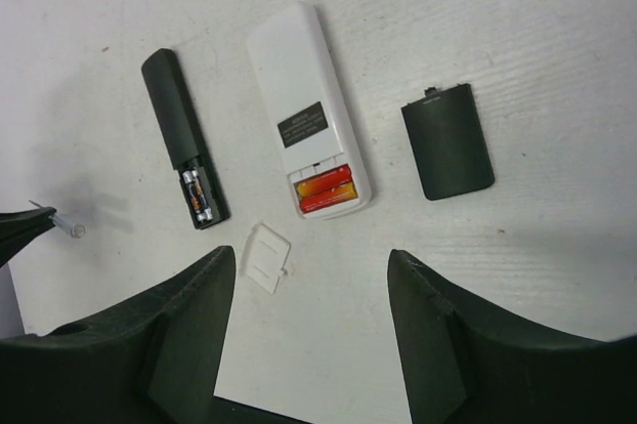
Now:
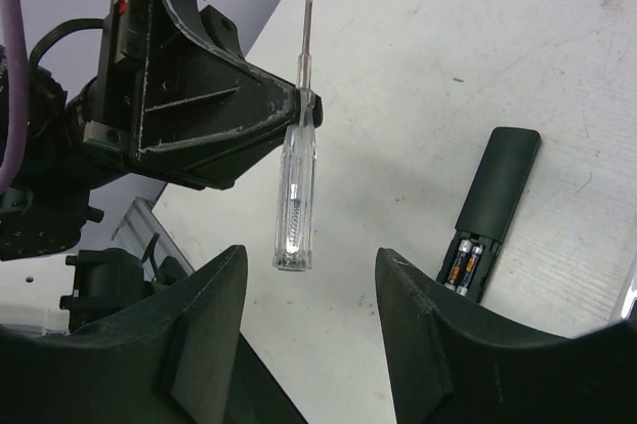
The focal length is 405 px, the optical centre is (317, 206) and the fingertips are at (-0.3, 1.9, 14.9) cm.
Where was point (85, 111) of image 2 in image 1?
out of view
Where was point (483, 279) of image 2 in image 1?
[212, 191]
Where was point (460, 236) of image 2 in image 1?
[180, 172]
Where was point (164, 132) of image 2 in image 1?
out of view
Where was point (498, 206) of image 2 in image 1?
[188, 126]
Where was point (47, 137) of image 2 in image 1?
out of view
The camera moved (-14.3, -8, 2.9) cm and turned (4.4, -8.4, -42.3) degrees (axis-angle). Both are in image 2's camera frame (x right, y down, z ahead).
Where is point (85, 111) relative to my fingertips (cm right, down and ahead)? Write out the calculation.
Match in image 1: out of view, so can't triangulate
Estimated depth ≈ 22.3 cm
Right of the camera = (x - centre x) · depth / focal length = (85 - 317) · 22.3 / 405 = -12.8 cm
Down from the camera = (y - centre y) · depth / focal length = (111 - 206) · 22.3 / 405 = -5.2 cm
From the fingertips = (right, down, depth) - fingertips = (-12.8, -5.2, 22.3) - (-0.3, 1.9, 14.9) = (-12.5, -7.1, 7.4) cm
Would the fingertips close on that exact spot? no
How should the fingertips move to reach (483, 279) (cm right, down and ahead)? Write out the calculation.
Match in image 1: (212, 191)
Lens distortion: small
With the camera's turn undone = (212, 191) rotated by (-4.4, 8.4, 42.3) degrees = (294, 175)
Disparity in x = 294 - 483 = -189 px
Pixels from centre = 294 - 317 = -23 px
Depth = (focal length · move right - pixels from centre · move ahead) / disparity = (405 · (-14.3) - (-23) · 2.9) / (-189) = (-5791.5 - (-66.7)) / (-189) = -5724.8 / (-189) = 30.3 cm
Right of the camera ≈ 12.6 cm
Down from the camera ≈ 5.5 cm
From the fingertips = (right, down, depth) - fingertips = (12.6, 5.5, 30.3) - (-0.3, 1.9, 14.9) = (12.9, 3.6, 15.4) cm
Would the fingertips close on that exact spot? no
